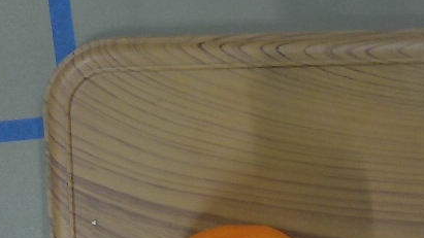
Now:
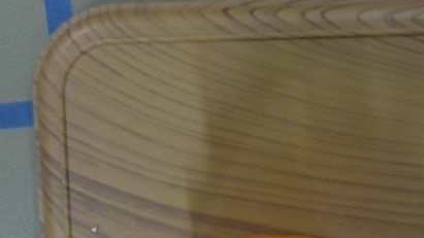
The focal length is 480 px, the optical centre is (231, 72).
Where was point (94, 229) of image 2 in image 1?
[94, 222]
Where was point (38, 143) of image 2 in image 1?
[48, 152]
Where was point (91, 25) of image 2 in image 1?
[91, 56]
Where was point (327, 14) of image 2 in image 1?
[280, 48]
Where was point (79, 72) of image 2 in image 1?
[82, 94]
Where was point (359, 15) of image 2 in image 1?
[305, 49]
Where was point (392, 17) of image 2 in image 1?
[331, 50]
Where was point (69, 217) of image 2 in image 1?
[73, 213]
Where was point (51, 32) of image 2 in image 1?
[58, 61]
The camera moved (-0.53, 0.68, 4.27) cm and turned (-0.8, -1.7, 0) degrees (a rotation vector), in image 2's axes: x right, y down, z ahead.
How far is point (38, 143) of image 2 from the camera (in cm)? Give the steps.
In image 1: (48, 152)
Lens distortion: small
Without the rotation = (48, 152) rotated by (0.8, 1.7, 0) degrees = (65, 144)
Shift in x = 65 - 38 = 27 px
Pixels from centre = 65 - 231 = -166 px
Depth = (focal length * move right - pixels from centre * move ahead) / shift = (480 * (-0.53) - (-166) * 4.27) / 27 = (-254.4 - (-708.82)) / 27 = 454.42 / 27 = 16.8 cm
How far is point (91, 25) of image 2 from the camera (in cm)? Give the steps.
In image 1: (91, 56)
Lens distortion: small
Without the rotation = (91, 56) rotated by (0.8, 1.7, 0) degrees = (106, 49)
Shift in y = 49 - 25 = 24 px
Pixels from centre = 49 - 72 = -23 px
Depth = (focal length * move down - pixels from centre * move ahead) / shift = (480 * 0.68 - (-23) * 4.27) / 24 = (326.4 - (-98.21)) / 24 = 424.61 / 24 = 17.7 cm
